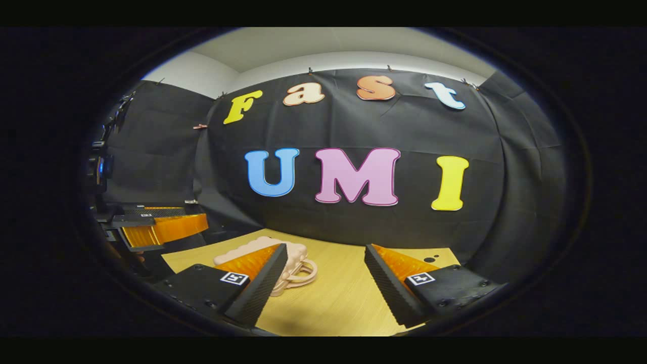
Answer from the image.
pixel <358, 224> depth value - 0.685 m
3D dist pixel <209, 127> to pixel <344, 81> - 0.824 m
more distant of pixel <329, 151> / pixel <269, 185> - pixel <269, 185>
